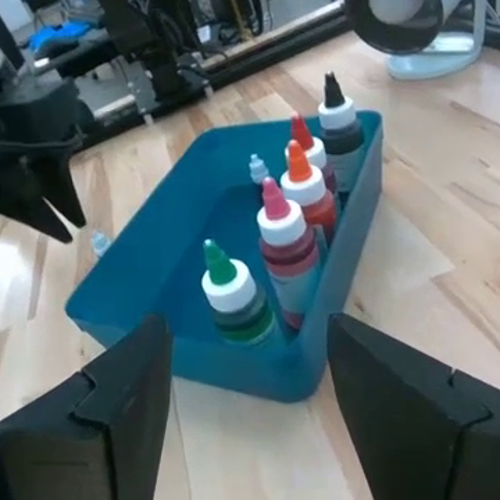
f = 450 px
Query: How much distance separates the camera from the white cap at (228, 297)?
A) 529 mm
B) 243 mm
Result: B
